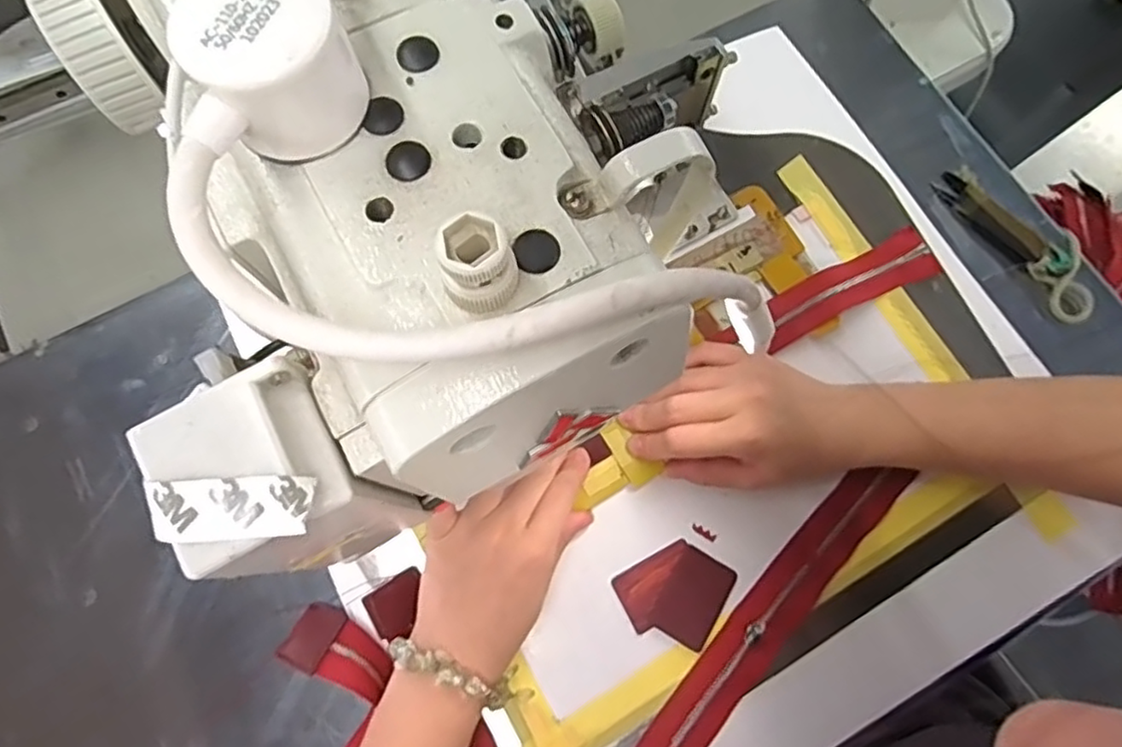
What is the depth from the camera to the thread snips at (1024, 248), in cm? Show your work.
Edge pixels: (946, 171), (1089, 319)
Real span across the line of sight ≈ 14.5 cm
Span in pixels = sqrt((1089 - 946)^2 + (319 - 171)^2) = 206 px
Focal length ≈ 660 px
Distance from the camera = focal length * real span / span in pixels = 660 * 14.5 / 206 = 46.5 cm
